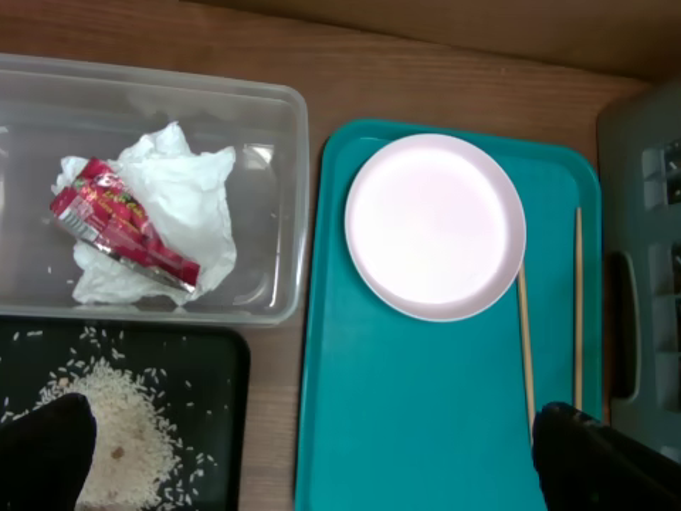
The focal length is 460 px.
The red wrapper is located 34 cm from the end effector's fingertips.
The approach depth from the fingertips to the black tray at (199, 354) is about 27 cm.
With the gripper as reference, the black tray sits to the left.
